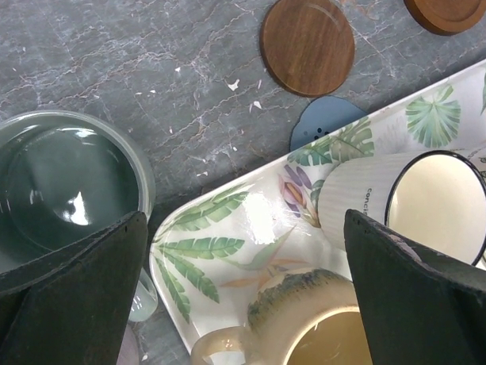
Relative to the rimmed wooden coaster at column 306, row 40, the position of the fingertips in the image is lower.
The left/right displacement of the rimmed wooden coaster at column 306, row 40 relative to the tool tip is 54 millimetres right.
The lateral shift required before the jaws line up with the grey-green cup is 137 millimetres left.
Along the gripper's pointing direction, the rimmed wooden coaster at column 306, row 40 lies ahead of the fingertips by 197 millimetres.
